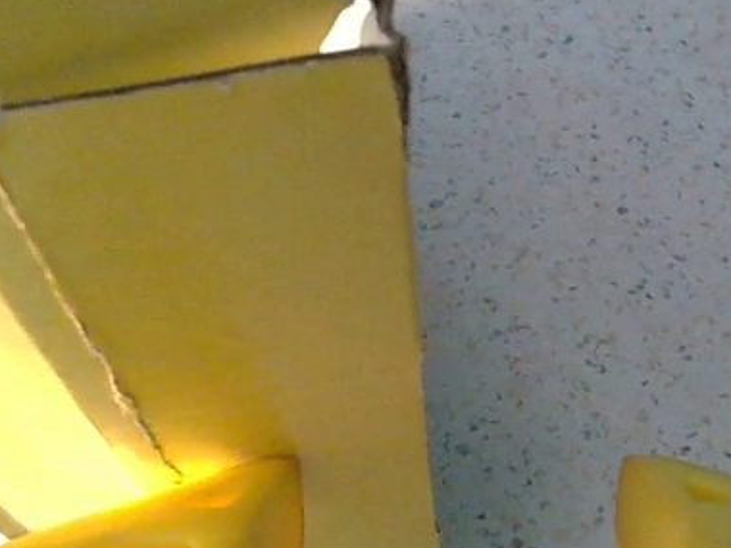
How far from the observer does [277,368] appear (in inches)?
3.46

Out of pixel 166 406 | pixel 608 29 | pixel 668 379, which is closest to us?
pixel 166 406

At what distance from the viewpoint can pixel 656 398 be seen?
0.664ft

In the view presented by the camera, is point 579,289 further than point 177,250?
Yes

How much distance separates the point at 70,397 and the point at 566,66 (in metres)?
0.229

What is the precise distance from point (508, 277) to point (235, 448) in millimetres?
155

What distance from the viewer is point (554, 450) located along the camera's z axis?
0.206m

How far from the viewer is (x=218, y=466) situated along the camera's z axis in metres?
0.096

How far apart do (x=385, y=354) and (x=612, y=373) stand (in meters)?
0.137

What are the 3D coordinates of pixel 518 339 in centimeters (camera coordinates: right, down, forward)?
(4.6, 2.0, 22.5)

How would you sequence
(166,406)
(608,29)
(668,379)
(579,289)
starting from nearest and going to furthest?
(166,406) < (668,379) < (579,289) < (608,29)

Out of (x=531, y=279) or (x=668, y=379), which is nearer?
(x=668, y=379)

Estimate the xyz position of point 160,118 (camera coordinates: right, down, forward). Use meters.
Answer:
(-0.017, -0.013, 0.064)

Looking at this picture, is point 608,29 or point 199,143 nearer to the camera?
point 199,143

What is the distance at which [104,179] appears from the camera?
6.6 centimetres

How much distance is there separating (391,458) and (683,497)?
44 mm

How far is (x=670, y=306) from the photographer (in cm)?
21.3

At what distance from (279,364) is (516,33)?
0.234 m

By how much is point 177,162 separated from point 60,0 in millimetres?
16

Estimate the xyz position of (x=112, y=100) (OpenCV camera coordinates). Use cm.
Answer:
(-2.0, -1.4, 6.2)

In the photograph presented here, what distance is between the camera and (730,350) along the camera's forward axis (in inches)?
7.93

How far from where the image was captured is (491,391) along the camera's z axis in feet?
0.723

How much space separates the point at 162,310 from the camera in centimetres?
7.7
